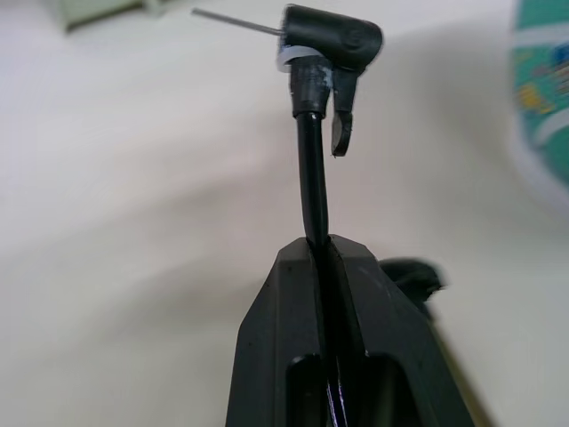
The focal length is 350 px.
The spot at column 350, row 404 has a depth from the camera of 6.4 centimeters.
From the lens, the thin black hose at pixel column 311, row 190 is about 9.1 centimeters away.
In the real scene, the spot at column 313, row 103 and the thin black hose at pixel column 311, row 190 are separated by 2.3 centimeters, point to point.
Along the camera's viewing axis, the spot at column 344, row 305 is 6.6 centimeters out.
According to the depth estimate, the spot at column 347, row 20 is 9.0 centimeters from the camera.
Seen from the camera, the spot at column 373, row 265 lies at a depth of 7.5 centimeters.
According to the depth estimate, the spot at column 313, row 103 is 9.1 centimeters from the camera.
